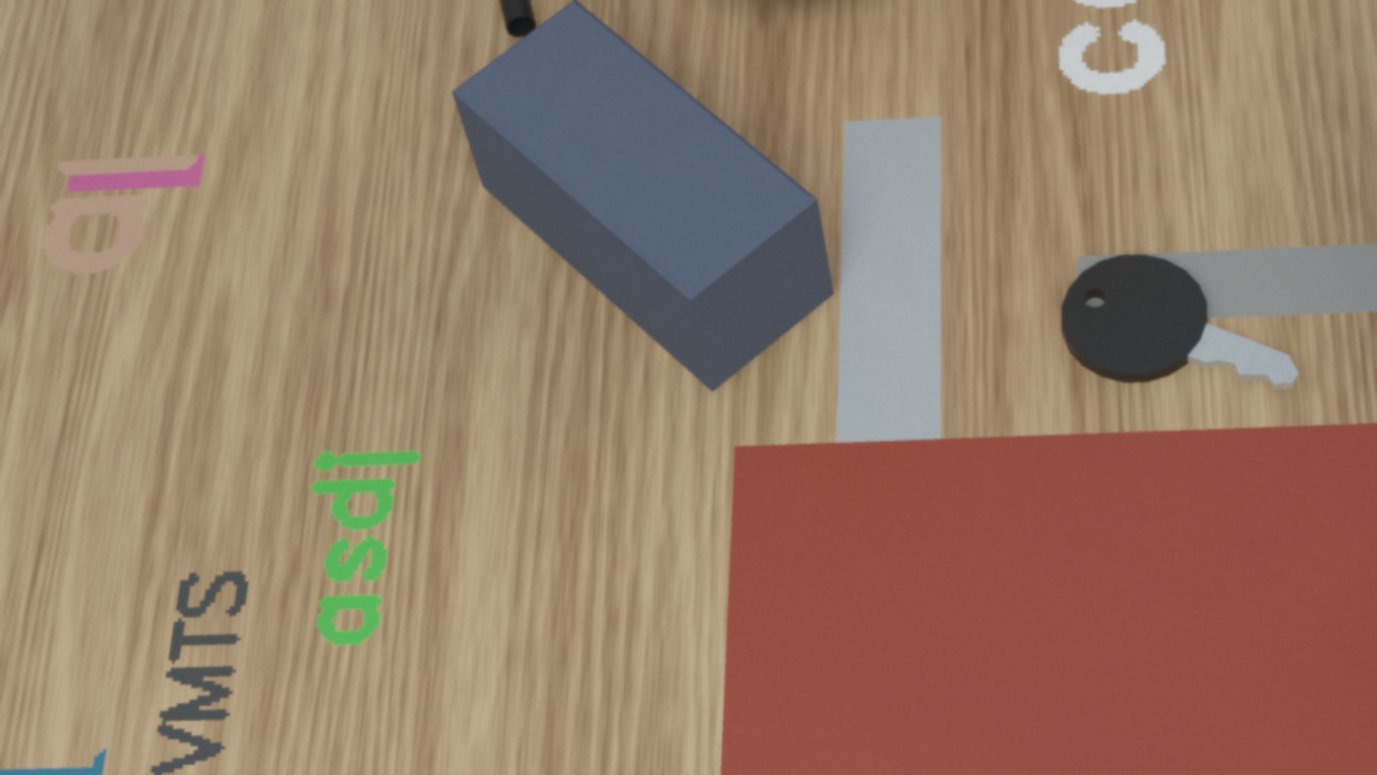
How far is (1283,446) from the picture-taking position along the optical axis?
1.765 feet

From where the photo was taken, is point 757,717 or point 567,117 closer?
point 757,717

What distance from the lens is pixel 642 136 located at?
555mm

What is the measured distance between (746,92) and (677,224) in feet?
0.208

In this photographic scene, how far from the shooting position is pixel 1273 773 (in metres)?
0.504

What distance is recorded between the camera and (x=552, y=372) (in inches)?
22.38

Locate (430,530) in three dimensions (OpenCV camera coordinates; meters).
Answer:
(-0.047, 0.026, 0.553)

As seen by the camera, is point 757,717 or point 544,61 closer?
point 757,717

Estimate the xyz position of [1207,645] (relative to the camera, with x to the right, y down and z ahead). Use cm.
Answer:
(8.8, 4.4, 51.9)

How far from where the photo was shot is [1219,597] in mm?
523

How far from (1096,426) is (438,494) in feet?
0.391

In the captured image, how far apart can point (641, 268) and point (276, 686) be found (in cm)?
9.8

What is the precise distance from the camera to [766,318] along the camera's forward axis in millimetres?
557

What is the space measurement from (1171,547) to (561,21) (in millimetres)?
150

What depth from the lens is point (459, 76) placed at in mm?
611

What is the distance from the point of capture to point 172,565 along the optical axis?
55.7 centimetres

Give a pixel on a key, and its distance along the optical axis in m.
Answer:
[1156, 327], 0.552 m
